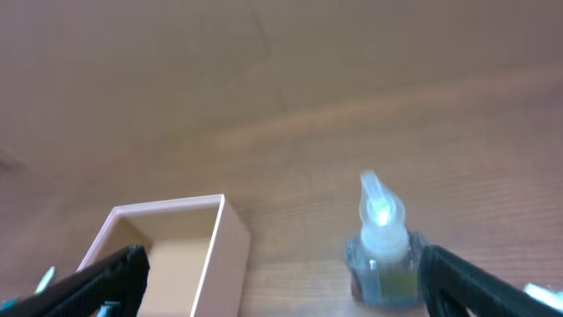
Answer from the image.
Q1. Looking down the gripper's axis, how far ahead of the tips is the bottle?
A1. around 12.2 cm

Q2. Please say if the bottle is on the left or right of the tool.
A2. right

